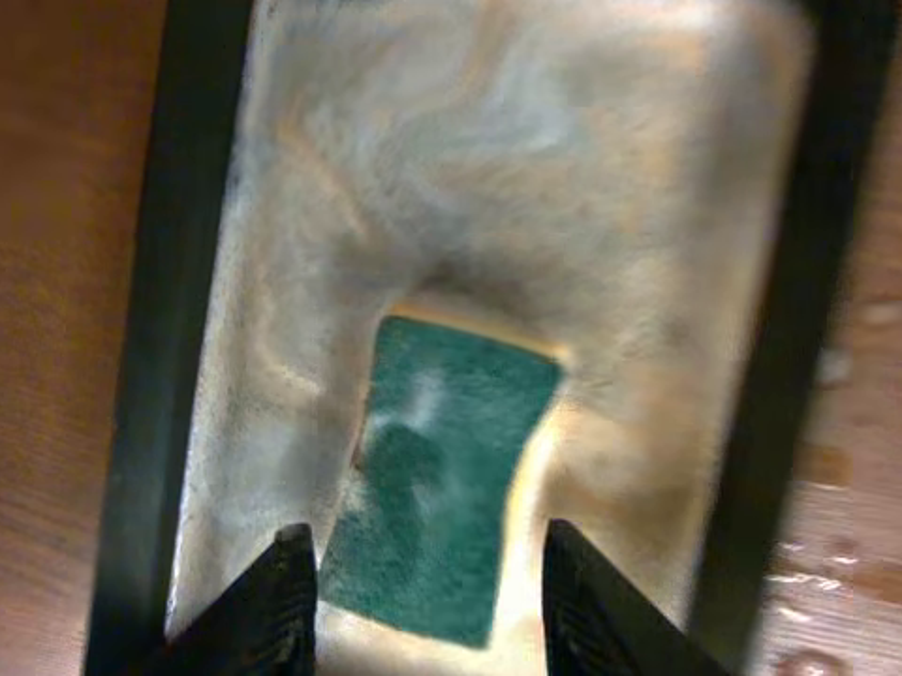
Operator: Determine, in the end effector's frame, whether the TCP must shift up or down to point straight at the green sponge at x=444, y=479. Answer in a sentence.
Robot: Move the gripper down.
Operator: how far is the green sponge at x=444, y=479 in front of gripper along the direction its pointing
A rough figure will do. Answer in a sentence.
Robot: It's 7 centimeters.
